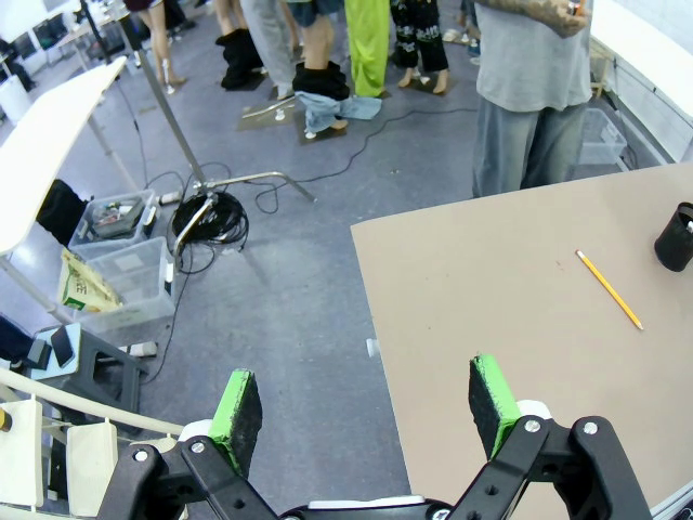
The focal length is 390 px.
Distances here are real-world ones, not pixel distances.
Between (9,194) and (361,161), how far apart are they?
5.555ft

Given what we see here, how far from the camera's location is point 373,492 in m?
1.17

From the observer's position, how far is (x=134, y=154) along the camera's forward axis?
2541 millimetres

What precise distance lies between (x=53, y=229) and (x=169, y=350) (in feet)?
3.65

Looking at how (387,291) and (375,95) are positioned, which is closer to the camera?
(387,291)

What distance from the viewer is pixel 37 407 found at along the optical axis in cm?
75.7

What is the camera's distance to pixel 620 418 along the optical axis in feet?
1.38

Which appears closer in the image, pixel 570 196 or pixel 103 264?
pixel 570 196

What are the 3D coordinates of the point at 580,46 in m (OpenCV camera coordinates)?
(0.617, -0.574, 0.785)

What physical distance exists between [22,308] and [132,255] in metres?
1.09

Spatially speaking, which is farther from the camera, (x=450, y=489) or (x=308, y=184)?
(x=308, y=184)

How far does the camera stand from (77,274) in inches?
59.56

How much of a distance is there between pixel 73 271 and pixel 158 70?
222.7cm

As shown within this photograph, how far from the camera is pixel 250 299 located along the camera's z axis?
1.68 metres

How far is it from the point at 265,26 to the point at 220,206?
3.985 ft

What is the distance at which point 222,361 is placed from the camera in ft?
5.01

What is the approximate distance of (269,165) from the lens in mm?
2175

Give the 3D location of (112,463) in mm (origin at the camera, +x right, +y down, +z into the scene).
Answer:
(-685, 581, 901)

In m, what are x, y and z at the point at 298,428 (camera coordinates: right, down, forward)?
(-0.172, 0.591, 1.330)

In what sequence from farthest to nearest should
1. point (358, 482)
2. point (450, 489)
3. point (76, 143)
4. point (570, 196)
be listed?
point (76, 143) > point (358, 482) > point (570, 196) > point (450, 489)

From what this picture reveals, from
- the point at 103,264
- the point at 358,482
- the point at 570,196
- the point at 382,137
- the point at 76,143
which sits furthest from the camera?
the point at 76,143

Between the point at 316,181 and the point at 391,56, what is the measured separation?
1.39m

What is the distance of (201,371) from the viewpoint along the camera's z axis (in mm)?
1508
